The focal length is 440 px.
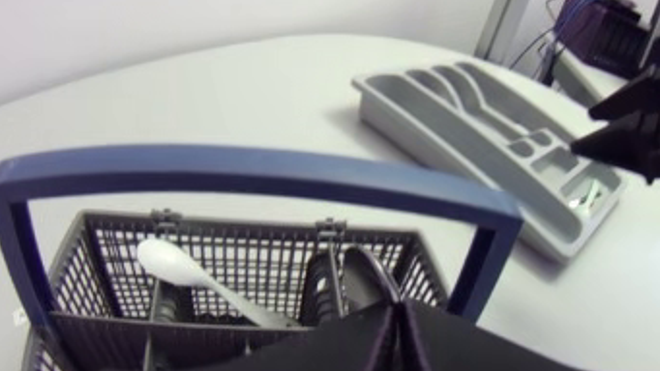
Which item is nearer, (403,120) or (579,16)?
(403,120)

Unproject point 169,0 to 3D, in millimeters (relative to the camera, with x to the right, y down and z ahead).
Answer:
(-263, -289, 622)

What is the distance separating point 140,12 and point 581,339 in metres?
0.726

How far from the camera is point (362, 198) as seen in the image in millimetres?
143

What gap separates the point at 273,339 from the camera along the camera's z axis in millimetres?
205

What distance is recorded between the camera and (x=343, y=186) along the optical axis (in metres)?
0.141

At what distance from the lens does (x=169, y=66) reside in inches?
25.26

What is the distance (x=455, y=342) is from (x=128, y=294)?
273 millimetres

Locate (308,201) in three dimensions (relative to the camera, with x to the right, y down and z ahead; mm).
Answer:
(-22, 17, 458)

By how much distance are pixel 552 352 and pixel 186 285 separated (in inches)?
12.58

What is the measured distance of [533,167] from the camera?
0.528m

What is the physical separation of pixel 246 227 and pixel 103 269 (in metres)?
0.105

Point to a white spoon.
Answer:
[210, 275]

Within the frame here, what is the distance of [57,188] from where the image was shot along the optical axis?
0.129 metres

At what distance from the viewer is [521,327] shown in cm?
36.7

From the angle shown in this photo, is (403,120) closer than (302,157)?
No

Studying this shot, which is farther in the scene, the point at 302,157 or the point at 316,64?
the point at 316,64

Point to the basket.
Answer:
(88, 269)

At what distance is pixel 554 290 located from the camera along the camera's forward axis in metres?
0.408
